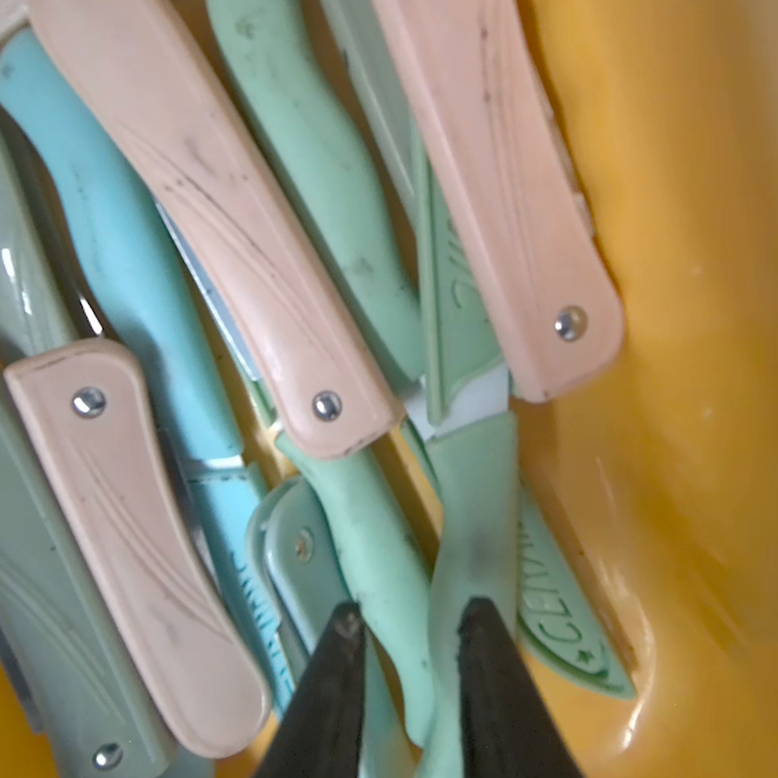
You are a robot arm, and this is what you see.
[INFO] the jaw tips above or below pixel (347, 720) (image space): Above
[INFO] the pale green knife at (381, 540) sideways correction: Left 0.004 m
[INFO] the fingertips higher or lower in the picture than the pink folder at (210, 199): Lower
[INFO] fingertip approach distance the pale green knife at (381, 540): 0.019 m
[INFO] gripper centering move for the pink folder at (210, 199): Left 0.035 m and up 0.064 m
